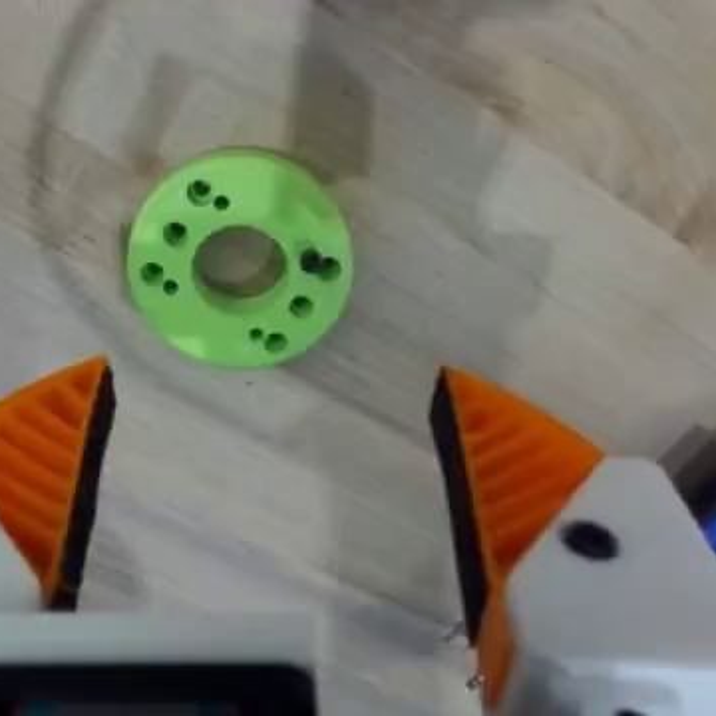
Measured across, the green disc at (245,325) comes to 8.6 centimetres.
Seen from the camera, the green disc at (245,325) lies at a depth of 29.4 centimetres.
